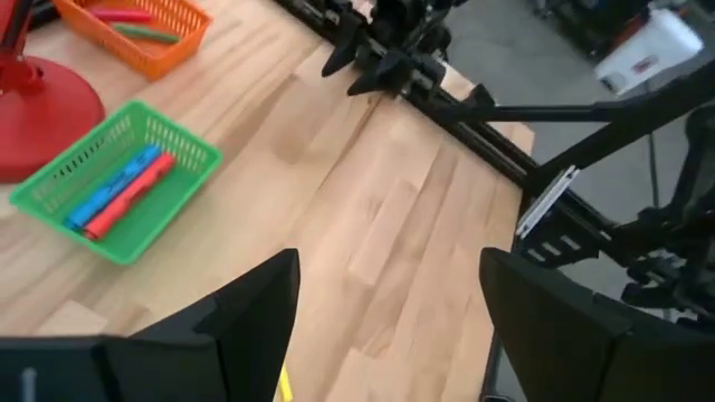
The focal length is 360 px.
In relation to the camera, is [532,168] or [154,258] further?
[532,168]

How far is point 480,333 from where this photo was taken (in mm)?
538

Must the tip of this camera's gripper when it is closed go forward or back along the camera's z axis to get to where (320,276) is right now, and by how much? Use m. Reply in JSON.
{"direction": "forward", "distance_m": 0.353}

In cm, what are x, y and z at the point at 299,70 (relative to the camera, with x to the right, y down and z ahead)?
(-10.0, -22.1, 59.7)

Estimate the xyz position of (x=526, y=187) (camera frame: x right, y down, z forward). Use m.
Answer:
(0.332, -0.034, 0.720)

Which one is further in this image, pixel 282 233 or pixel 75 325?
pixel 282 233

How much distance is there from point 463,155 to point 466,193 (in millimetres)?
85

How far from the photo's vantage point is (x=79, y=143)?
1.134ft

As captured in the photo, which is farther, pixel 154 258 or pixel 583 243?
pixel 583 243

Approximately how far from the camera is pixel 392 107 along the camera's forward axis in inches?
25.96

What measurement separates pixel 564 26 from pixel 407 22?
405.7 cm

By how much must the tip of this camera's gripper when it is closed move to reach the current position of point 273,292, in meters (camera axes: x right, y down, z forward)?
(-0.030, 0.001, -0.029)

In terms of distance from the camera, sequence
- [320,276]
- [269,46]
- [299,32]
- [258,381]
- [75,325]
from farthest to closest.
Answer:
1. [299,32]
2. [269,46]
3. [320,276]
4. [75,325]
5. [258,381]

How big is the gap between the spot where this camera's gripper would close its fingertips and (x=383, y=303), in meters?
0.395

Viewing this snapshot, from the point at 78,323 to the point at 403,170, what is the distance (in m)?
0.464

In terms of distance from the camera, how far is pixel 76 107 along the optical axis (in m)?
0.392

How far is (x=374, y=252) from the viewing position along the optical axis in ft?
1.686

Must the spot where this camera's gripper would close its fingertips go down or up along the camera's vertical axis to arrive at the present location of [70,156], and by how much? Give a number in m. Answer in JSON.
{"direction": "up", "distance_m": 0.064}

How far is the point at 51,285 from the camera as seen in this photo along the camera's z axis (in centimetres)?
33.9

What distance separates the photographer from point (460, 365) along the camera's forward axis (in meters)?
0.499

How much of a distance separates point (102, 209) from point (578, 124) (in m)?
3.296

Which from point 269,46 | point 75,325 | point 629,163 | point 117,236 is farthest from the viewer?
point 629,163

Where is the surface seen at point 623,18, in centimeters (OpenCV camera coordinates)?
(243.6, -171.9, 330.5)

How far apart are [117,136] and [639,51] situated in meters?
4.118

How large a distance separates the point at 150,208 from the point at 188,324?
0.398 m

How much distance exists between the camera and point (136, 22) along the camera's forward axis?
0.494 m

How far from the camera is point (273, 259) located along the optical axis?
95mm
